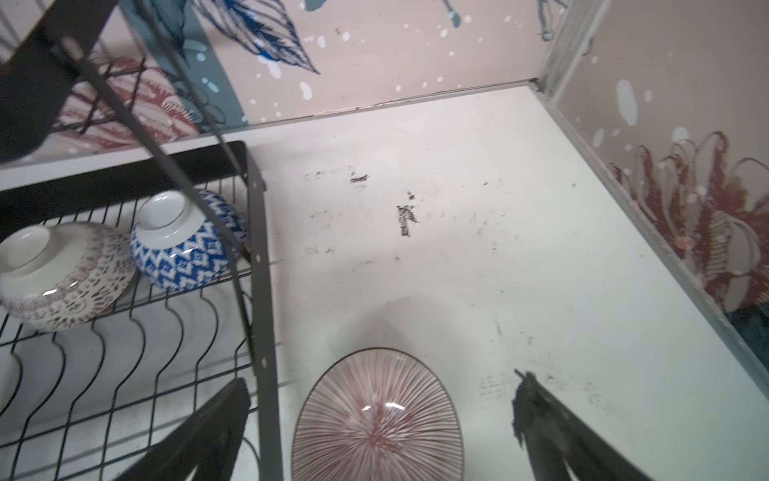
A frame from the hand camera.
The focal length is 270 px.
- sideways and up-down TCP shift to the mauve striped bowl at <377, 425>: Left 2 mm, down 143 mm.
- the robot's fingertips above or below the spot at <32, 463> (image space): Above.
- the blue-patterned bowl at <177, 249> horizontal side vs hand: Left.
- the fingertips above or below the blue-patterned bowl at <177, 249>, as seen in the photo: Below.
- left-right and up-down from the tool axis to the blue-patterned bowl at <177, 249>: Left 198 mm, down 42 mm.
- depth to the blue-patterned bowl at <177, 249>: 264 mm.
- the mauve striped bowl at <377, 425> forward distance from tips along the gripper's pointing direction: 72 mm.
